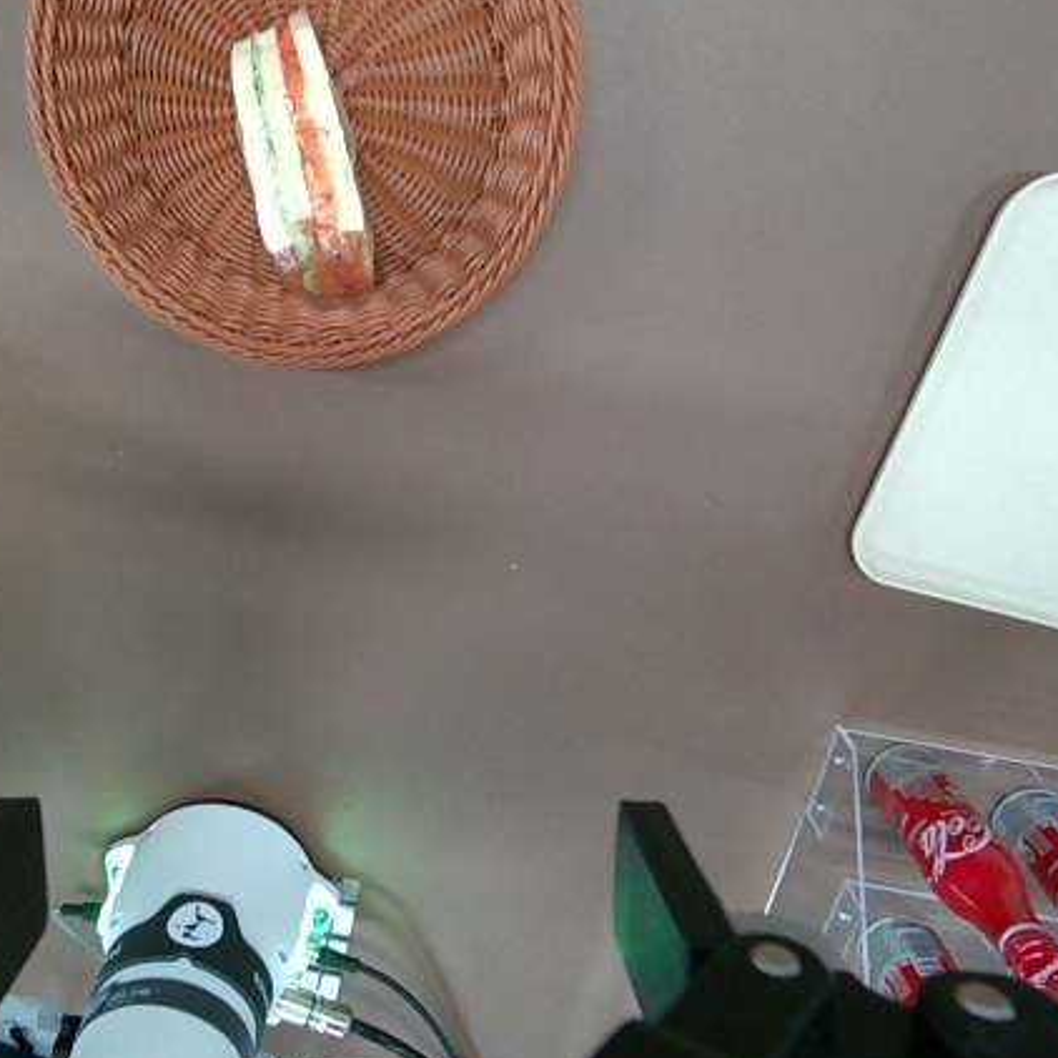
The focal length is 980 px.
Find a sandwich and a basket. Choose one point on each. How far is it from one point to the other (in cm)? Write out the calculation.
Sandwich: pixel (299, 154), depth ≈ 47.9 cm
Basket: pixel (467, 264), depth ≈ 55.7 cm
Gap across the image ≈ 9.4 cm
Depth gap = 55.7 − 47.9 = 7.8 cm
Straight-line distance = √(gap across the image² + depth gap²) = √(9.4² + 7.8²) = 12.2 cm
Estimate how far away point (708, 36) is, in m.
0.533
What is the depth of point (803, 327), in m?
0.589
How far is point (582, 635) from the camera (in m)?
0.680
